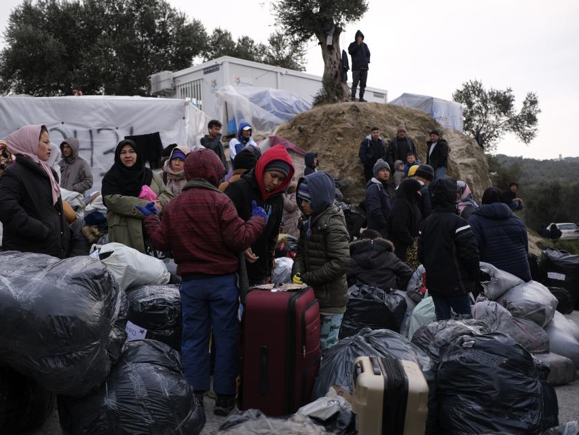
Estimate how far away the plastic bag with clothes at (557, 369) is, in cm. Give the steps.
Opposite edges: (548, 352), (567, 384)
Real span ≈ 33.3 cm
Span in the image = √((567 − 548)² + (384 − 352)²) = 37 px
Focal length ≈ 540 px
Distance from the camera = focal length × real span / span in the image = 540 × 33.3 / 37 = 486.0 cm
